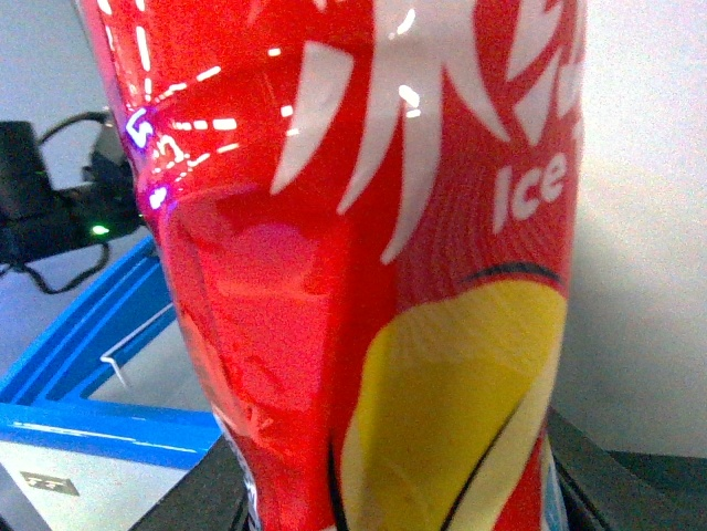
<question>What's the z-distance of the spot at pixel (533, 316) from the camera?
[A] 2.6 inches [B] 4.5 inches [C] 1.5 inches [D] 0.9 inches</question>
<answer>[A] 2.6 inches</answer>
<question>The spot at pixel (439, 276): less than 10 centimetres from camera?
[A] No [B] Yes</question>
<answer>[B] Yes</answer>
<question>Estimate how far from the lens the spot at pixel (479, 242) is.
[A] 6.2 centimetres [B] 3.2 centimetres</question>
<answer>[A] 6.2 centimetres</answer>
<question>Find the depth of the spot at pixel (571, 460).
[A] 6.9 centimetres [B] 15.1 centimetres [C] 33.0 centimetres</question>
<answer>[A] 6.9 centimetres</answer>
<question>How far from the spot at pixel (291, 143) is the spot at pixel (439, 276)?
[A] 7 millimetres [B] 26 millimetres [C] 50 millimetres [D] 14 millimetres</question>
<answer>[B] 26 millimetres</answer>
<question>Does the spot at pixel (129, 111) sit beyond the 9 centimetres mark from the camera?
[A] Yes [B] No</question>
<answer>[B] No</answer>
